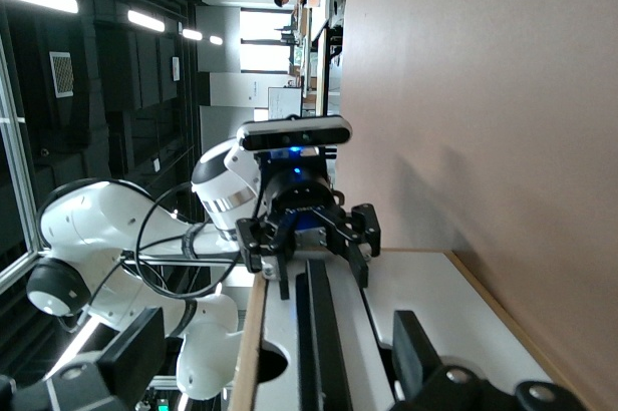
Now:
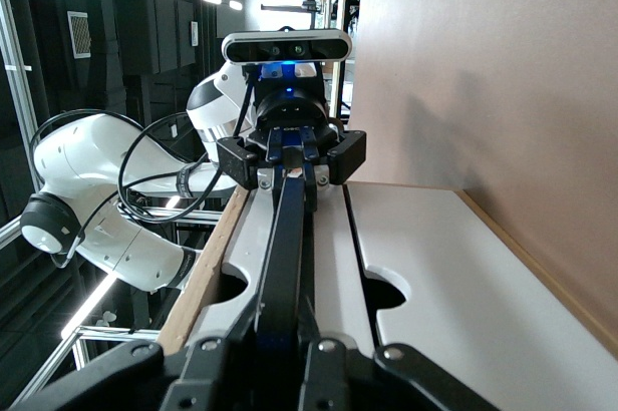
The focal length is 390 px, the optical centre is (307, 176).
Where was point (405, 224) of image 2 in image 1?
[408, 292]
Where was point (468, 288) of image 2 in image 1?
[465, 355]
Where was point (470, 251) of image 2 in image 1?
[464, 317]
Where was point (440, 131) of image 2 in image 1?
[429, 194]
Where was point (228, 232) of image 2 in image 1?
[260, 310]
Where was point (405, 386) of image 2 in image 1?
on the gripper
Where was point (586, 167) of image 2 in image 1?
[552, 252]
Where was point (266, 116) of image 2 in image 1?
[279, 198]
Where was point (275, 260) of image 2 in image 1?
[319, 351]
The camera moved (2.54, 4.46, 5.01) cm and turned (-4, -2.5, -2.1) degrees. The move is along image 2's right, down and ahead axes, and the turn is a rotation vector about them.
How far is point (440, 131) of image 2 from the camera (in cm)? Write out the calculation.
Same point in image 1: (429, 194)
Lens distortion: small
Without the rotation = (429, 194) rotated by (4, 2.5, 2.1) degrees = (448, 172)
Parallax in y = 172 - 131 = 41 px
Pixels from centre = 172 - 176 = -4 px
Depth = (focal length * move down - pixels from centre * move ahead) / parallax = (390 * 4.46 - (-4) * 5.01) / 41 = (1739.4 - (-20.04)) / 41 = 1759.44 / 41 = 42.9 cm
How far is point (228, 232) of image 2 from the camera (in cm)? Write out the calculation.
Same point in image 1: (260, 310)
Lens distortion: small
Without the rotation = (260, 310) rotated by (4, 2.5, 2.1) degrees = (274, 278)
Parallax in x = 274 - 228 = 46 px
Pixels from centre = 274 - 307 = -33 px
Depth = (focal length * move right - pixels from centre * move ahead) / parallax = (390 * 2.54 - (-33) * 5.01) / 46 = (990.6 - (-165.33)) / 46 = 1155.93 / 46 = 25.1 cm
